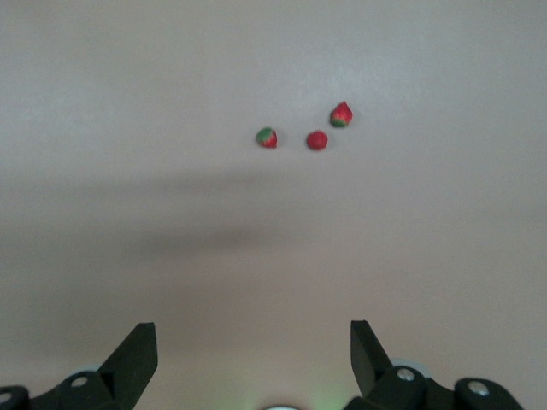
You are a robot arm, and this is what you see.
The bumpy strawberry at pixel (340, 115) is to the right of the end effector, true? Yes
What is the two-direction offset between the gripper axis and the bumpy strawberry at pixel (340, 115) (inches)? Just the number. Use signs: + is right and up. 4.5, 6.2
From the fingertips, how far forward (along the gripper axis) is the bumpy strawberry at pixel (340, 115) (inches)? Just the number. 14.2
